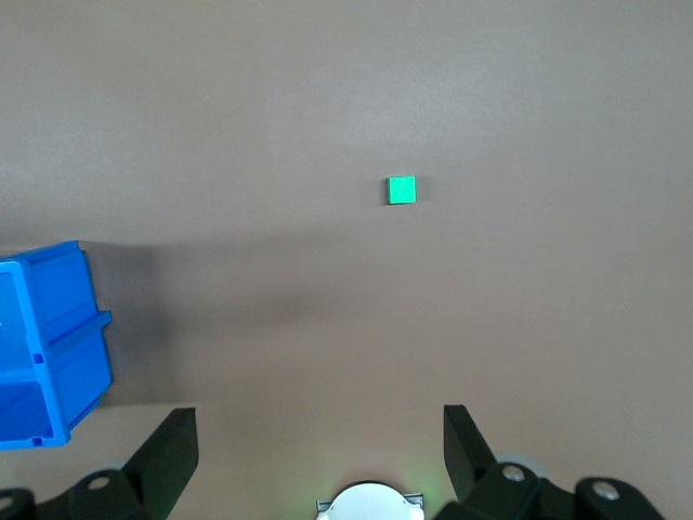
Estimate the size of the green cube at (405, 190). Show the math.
True size ≈ 4.0 cm
Edge pixels: (387, 190), (416, 190)
Size in the image = 416 − 387 = 29 px
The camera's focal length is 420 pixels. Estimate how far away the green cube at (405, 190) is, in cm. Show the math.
Depth = focal length × true size / size in the image = 420 × 4.0 / 29 = 57.9 cm
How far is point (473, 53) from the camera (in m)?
0.57
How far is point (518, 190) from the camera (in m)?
0.61
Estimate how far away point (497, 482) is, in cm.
10.1
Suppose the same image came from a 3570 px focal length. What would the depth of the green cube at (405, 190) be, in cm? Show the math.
Depth = focal length × true size / size in the image = 3570 × 4.0 / 29 = 492.4 cm
